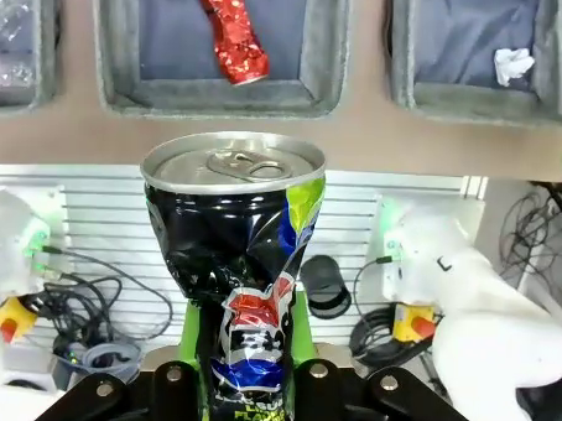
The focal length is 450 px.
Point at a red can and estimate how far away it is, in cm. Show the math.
Position in the image: (244, 62)
Edges: (215, 39), (251, 25)
Size in the image = sqrt((251 - 215)**2 + (39 - 25)**2) = 39 px
Physical size ~ 4.5 cm
Distance = focal length * physical size / size in the image = 450 * 4.5 / 39 = 51.9 cm
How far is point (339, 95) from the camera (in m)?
0.50
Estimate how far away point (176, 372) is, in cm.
10.8
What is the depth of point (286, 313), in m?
0.12
